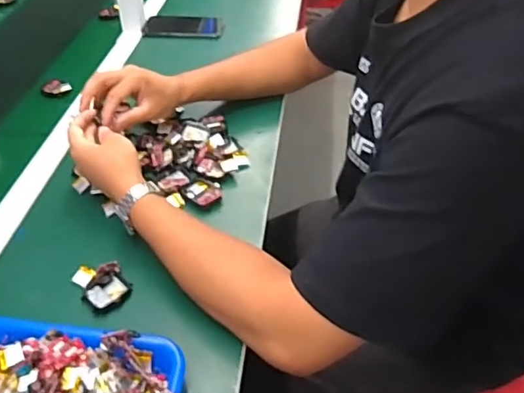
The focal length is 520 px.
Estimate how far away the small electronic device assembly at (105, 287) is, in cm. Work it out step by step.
Endpoints: (83, 265), (110, 310)
Actual size ≈ 5.7 cm
Size in pixels = √((110 - 83)² + (310 - 265)²) = 52 px
Distance from the camera = focal length · actual size / size in pixels = 520 · 5.7 / 52 = 57.0 cm
